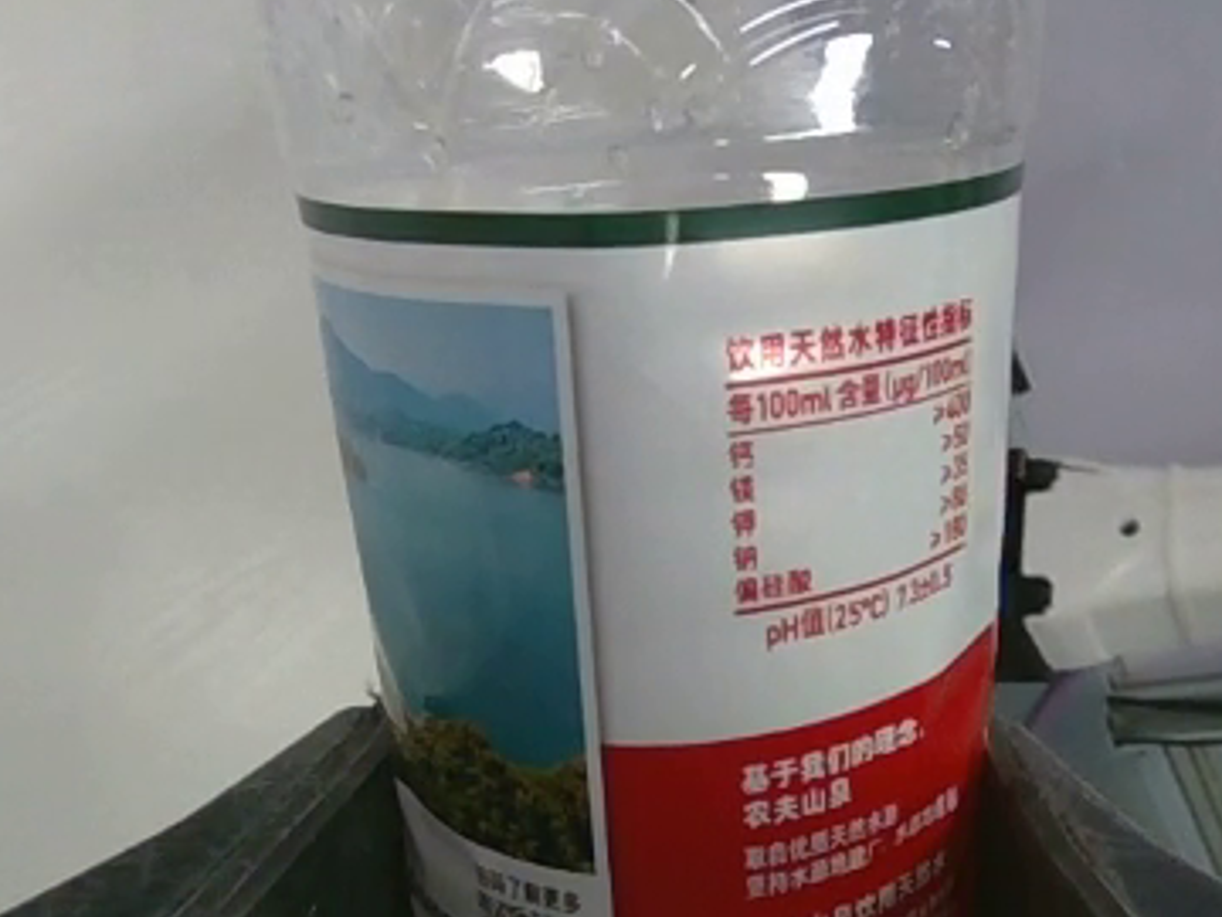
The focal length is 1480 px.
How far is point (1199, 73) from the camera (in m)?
0.730
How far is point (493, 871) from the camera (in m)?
0.117
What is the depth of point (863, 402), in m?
0.103
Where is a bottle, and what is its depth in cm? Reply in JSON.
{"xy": [663, 531], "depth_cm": 10.2}
